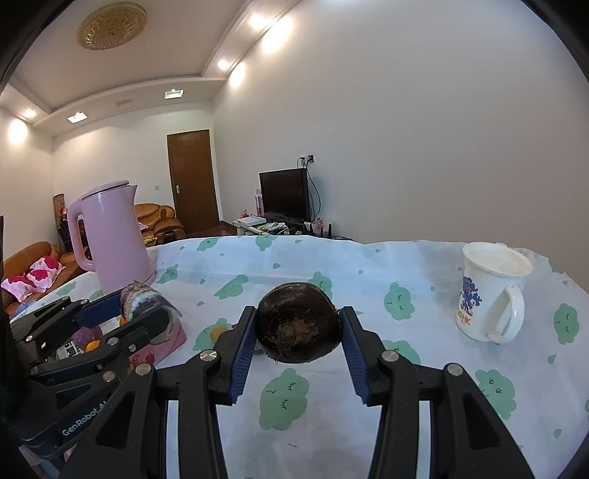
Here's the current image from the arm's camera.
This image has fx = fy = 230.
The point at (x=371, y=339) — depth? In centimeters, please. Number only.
8.6
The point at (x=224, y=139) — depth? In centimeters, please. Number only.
330.2
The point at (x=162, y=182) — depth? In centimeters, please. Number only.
356.8
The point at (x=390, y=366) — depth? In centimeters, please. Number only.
6.8
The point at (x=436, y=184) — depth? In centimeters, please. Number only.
100.3
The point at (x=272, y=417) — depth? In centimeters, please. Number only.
15.1
